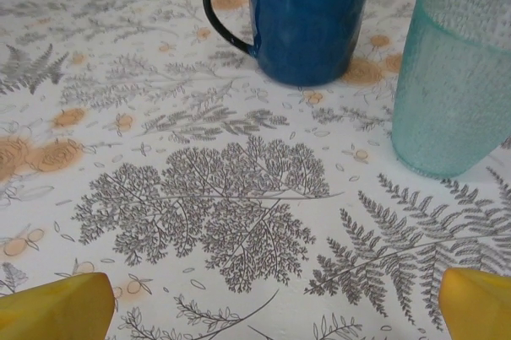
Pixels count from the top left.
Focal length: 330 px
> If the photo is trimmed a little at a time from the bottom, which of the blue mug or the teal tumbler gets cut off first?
The teal tumbler.
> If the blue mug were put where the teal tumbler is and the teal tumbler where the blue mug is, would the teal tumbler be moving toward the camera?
No.
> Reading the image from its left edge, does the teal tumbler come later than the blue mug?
Yes.
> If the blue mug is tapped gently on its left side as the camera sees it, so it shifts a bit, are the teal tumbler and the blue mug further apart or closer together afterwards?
Closer together.
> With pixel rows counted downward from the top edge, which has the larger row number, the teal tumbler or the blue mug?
The teal tumbler.
